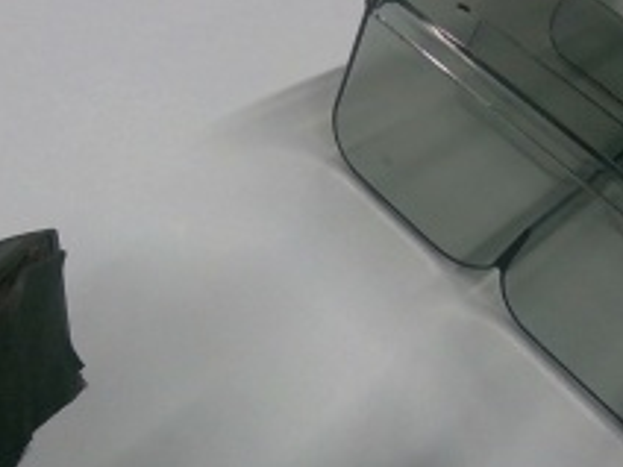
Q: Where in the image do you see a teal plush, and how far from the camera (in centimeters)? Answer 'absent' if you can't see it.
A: absent
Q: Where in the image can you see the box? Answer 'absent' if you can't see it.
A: (x=454, y=151)
